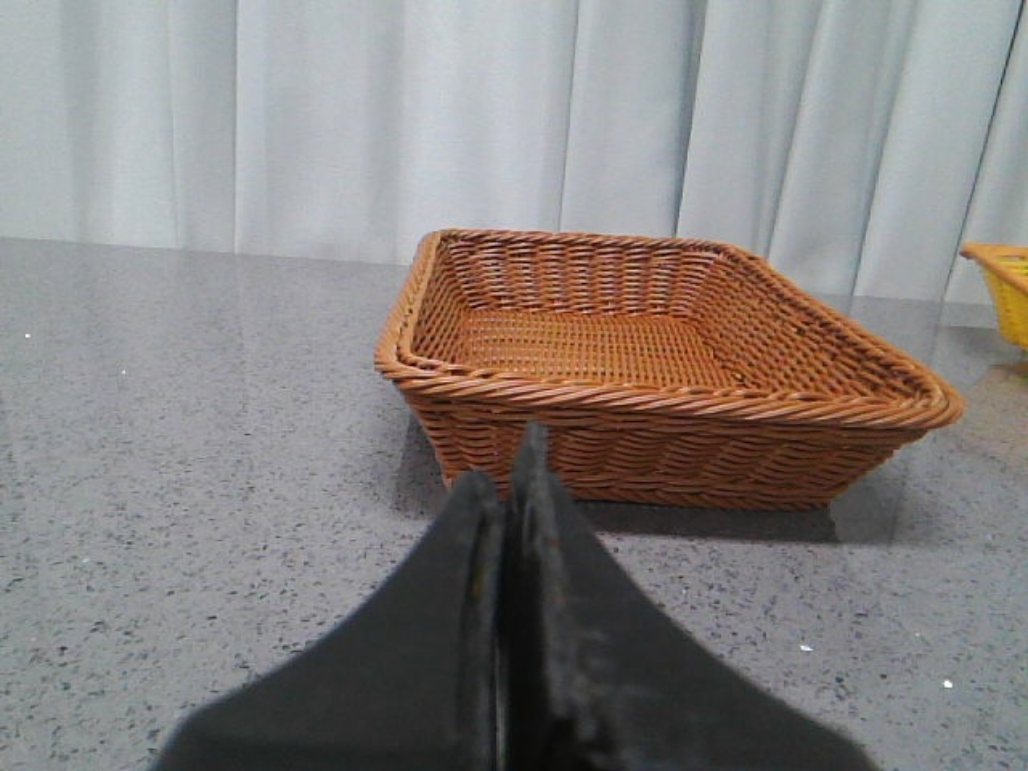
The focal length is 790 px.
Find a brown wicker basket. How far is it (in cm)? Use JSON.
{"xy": [659, 402], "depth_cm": 29.8}
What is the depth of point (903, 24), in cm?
73.8
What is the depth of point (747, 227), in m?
0.78
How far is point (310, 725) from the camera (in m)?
0.06
